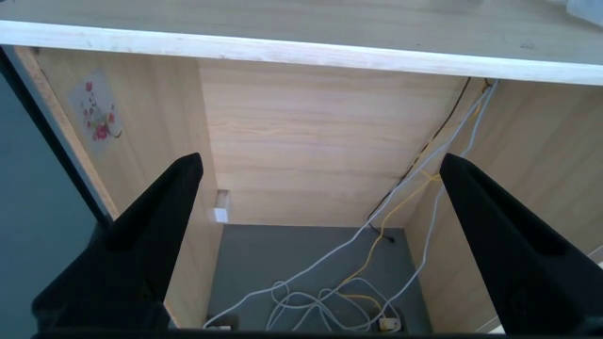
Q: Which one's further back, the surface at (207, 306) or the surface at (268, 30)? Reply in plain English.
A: Comparing the surface at (268, 30) and the surface at (207, 306), the more distant object is the surface at (207, 306).
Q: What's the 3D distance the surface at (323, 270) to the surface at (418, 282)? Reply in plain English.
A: Measured in 3D, the distance from the surface at (323, 270) to the surface at (418, 282) is 357mm.
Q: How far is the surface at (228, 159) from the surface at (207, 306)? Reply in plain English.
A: The distance of the surface at (228, 159) from the surface at (207, 306) is about 492mm.
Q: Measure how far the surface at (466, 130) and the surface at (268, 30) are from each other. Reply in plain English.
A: The segment joining the surface at (466, 130) and the surface at (268, 30) has a length of 832mm.
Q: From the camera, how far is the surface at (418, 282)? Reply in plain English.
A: The camera sees the surface at (418, 282) at a depth of 1179mm.
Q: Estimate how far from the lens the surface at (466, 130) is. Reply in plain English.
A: Along the camera's viewing axis, the surface at (466, 130) is 900mm out.
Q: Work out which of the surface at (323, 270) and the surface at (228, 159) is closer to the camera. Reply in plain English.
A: For the surface at (323, 270) versus the surface at (228, 159), closer to the camera is the surface at (228, 159).
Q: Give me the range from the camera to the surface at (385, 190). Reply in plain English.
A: The distance from the camera to the surface at (385, 190) is 1158mm.
